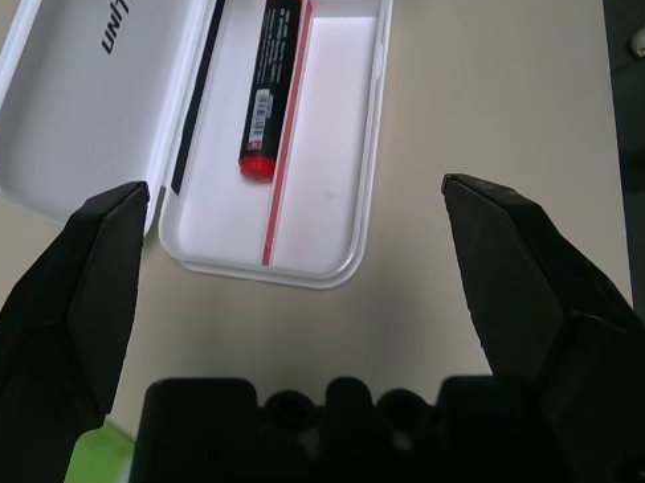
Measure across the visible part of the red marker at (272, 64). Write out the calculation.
Real span ≈ 1.7 cm
Edge pixels: (257, 62), (293, 68)
Span in pixels = √((293 − 257)² + (68 − 62)²) = 36 px
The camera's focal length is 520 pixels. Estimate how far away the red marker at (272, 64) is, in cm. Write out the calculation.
Distance = focal length × real span / span in pixels = 520 × 1.7 / 36 = 24.6 cm
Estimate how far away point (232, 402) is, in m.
0.06
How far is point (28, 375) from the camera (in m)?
0.07
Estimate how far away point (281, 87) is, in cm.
23.8
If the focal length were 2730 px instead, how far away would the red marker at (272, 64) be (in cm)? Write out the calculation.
Distance = focal length × real span / span in pixels = 2730 × 1.7 / 36 = 128.9 cm
